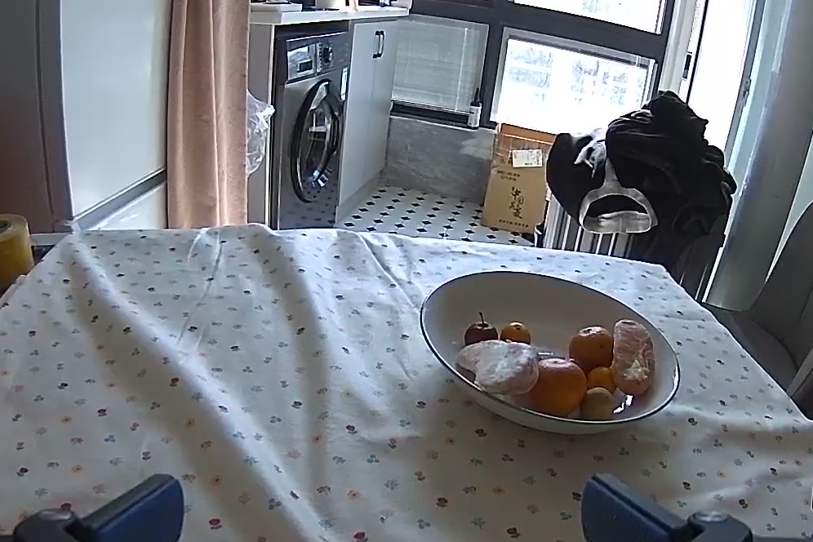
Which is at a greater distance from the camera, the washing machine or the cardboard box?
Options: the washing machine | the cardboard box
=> the cardboard box
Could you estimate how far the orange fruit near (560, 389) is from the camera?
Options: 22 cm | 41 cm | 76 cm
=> 41 cm
